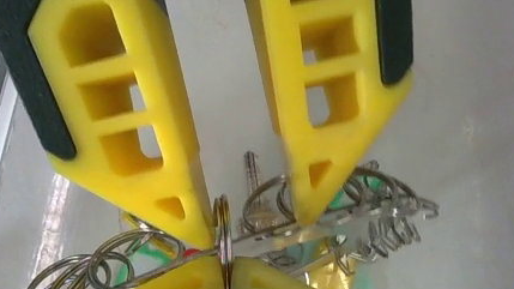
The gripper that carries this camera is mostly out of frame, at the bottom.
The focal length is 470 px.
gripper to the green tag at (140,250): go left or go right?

Left for the green tag at (140,250).

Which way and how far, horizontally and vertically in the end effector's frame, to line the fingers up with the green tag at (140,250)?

It's 0.042 m to the left and 0.092 m down.

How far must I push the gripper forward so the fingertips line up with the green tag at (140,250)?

The green tag at (140,250): 0.109 m.

